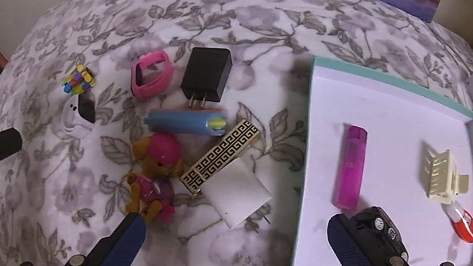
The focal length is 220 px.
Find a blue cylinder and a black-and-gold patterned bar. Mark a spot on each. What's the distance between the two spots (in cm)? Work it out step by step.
Blue cylinder: at (186, 121), depth: about 17.8 cm
Black-and-gold patterned bar: at (222, 157), depth: about 18.7 cm
Offset across the image: about 4.2 cm
Depth offset = 18.7 - 17.8 = 0.9 cm
Straight-line distance = sqrt(offset across the image^2 + depth offset^2) = sqrt(4.2^2 + 0.9^2) = 4.3 cm
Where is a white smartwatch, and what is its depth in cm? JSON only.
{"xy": [79, 116], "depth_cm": 20.1}
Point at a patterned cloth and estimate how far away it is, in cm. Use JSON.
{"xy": [231, 255], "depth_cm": 17.2}
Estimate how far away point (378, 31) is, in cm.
25.0
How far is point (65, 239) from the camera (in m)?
0.180
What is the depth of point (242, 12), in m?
0.254
